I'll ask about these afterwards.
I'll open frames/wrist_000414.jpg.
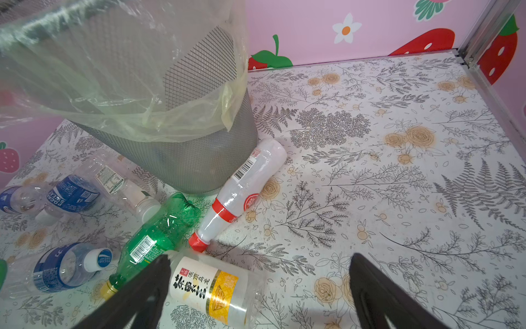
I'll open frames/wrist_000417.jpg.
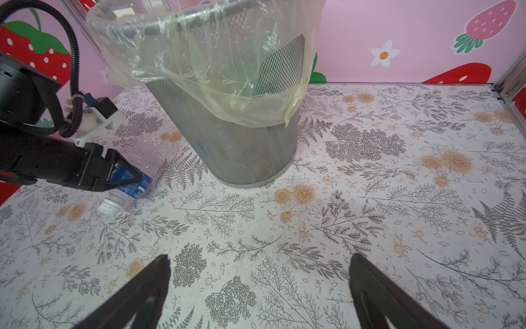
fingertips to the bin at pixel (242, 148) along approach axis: 18.4cm
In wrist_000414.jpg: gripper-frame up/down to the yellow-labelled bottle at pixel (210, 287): 13.9cm down
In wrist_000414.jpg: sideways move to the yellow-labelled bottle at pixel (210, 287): 5.7cm left
